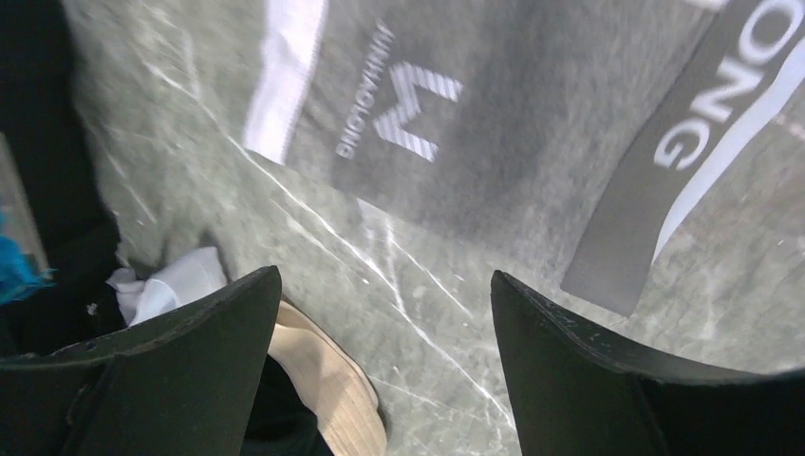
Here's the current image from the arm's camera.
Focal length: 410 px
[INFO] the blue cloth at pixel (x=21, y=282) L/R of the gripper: Left.
